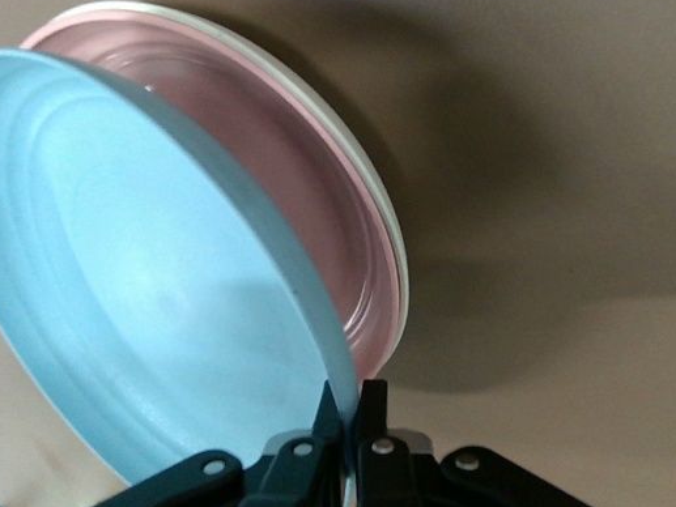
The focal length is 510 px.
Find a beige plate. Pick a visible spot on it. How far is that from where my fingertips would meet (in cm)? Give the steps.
Where the fingertips would meet: pixel (356, 404), depth ≈ 16.4 cm
Beige plate: pixel (357, 154), depth ≈ 15.6 cm
Ahead = object depth − fingertip depth = 15.6 − 16.4 = -0.8 cm
Right of the fingertips ≈ 0.1 cm
Down from the fingertips ≈ -8.0 cm
Total distance = √(ahead² + right² + down²) = √((-0.8)² + 0.1² + (-8.0)²) = 8.0 cm
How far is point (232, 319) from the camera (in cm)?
18.1
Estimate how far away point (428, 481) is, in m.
0.110
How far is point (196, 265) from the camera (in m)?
0.173
